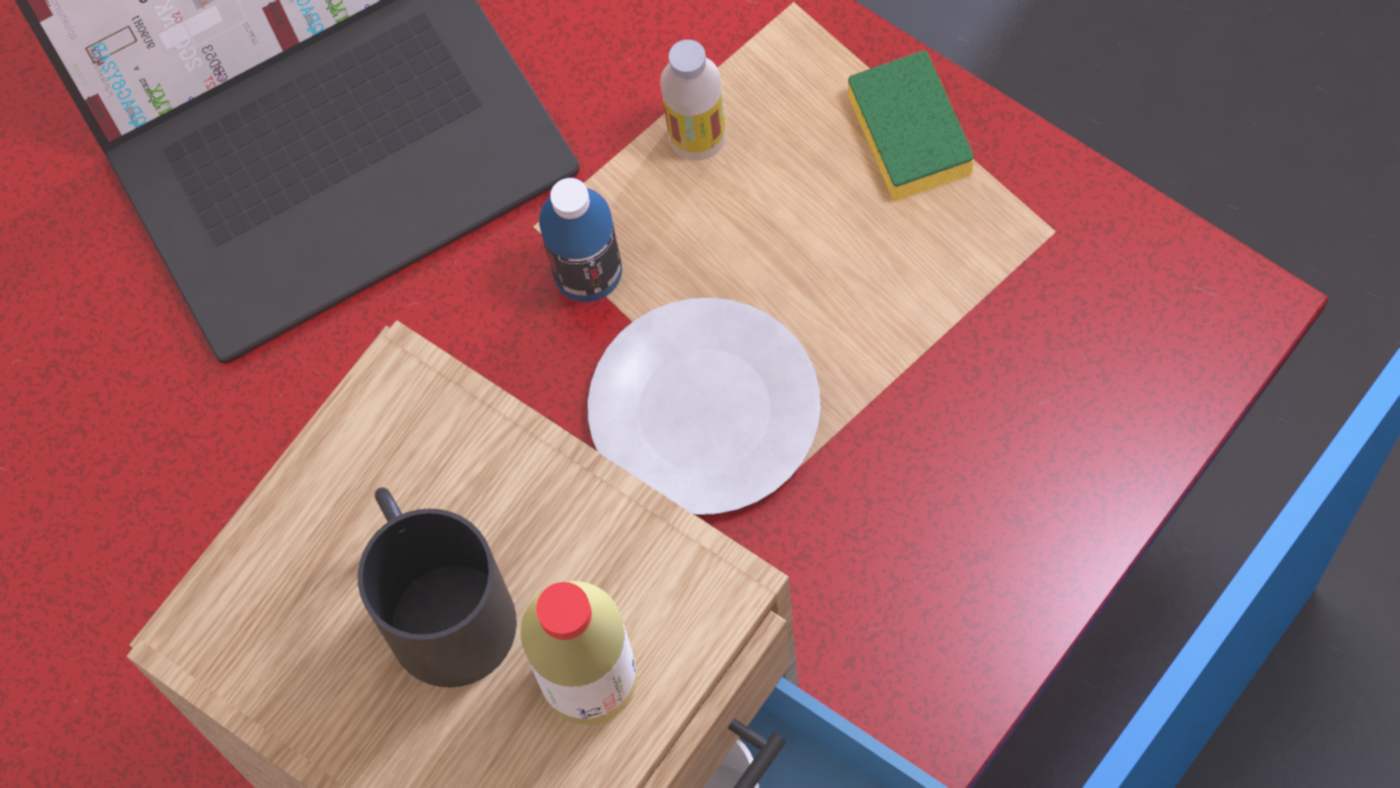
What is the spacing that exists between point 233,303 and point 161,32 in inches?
9.57

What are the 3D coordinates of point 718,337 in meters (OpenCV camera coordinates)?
(0.016, -0.048, 2.135)

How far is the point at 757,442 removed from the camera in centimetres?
210.1

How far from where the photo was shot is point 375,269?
2.174m

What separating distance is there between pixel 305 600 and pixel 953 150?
824mm

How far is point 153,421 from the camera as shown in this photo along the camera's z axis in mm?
2146

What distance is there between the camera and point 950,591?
2.048 meters

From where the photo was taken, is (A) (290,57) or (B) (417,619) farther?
(A) (290,57)

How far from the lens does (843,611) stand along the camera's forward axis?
2047 millimetres

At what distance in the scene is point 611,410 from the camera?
211.1cm

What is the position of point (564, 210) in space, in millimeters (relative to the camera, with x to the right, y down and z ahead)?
(-109, -148, 2034)

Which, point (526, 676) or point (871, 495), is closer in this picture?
point (526, 676)

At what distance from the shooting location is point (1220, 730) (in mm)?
2647

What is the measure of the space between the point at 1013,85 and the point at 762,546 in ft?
3.439

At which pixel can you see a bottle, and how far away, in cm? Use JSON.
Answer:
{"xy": [580, 242], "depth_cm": 206.4}

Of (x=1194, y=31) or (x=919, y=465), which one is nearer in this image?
(x=919, y=465)

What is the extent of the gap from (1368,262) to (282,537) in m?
1.630

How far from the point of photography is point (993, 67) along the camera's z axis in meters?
2.957
